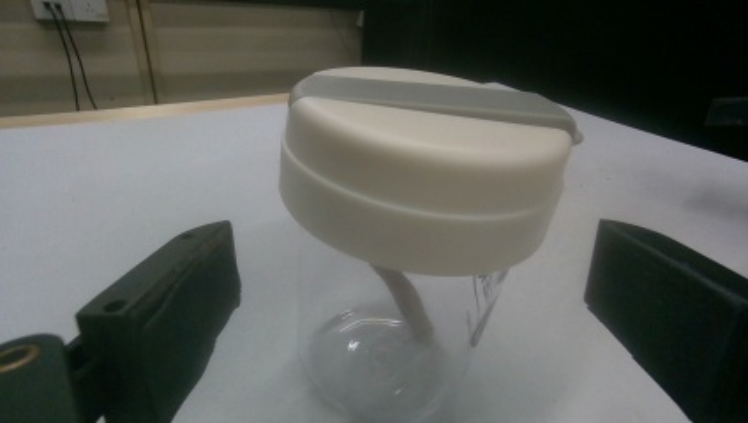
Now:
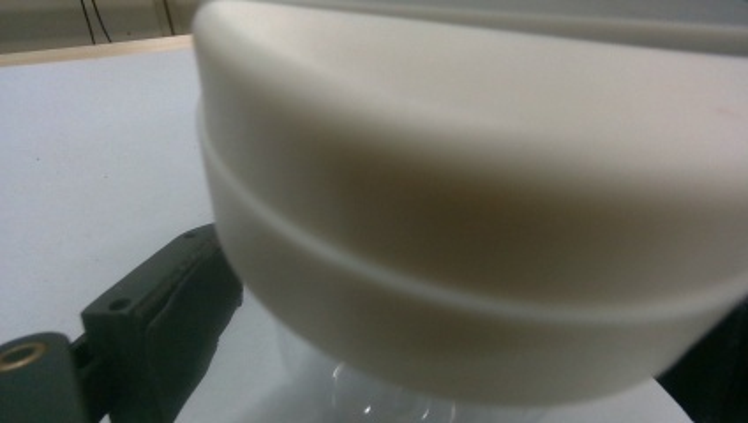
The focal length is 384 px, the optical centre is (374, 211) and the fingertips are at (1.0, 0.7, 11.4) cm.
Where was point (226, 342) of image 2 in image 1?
[224, 342]
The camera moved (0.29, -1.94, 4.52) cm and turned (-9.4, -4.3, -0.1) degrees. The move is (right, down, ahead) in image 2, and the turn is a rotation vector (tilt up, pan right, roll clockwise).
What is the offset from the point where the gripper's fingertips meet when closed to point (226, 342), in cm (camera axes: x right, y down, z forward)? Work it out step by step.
Match in image 1: (224, 342)
Lens distortion: small
With the camera's turn undone = (224, 342) rotated by (9.4, 4.3, 0.1) degrees = (261, 272)
Parallax in y = 272 - 342 = -70 px
Pixels from centre = 272 - 211 = 61 px
Depth = (focal length * move down - pixels from centre * move ahead) / parallax = (384 * (-1.94) - 61 * 4.52) / (-70) = (-744.96 - 275.72) / (-70) = -1020.68 / (-70) = 14.6 cm
Right of the camera = (x - centre x) * depth / focal length = (226 - 374) * 14.6 / 384 = -5.6 cm
Down from the camera = (y - centre y) * depth / focal length = (342 - 211) * 14.6 / 384 = 5.0 cm
From the fingertips = (right, down, depth) - fingertips = (-5.6, 5.0, 14.6) - (1.0, 0.7, 11.4) = (-6.6, 4.3, 3.2) cm
Is that point where the fingertips would close? no
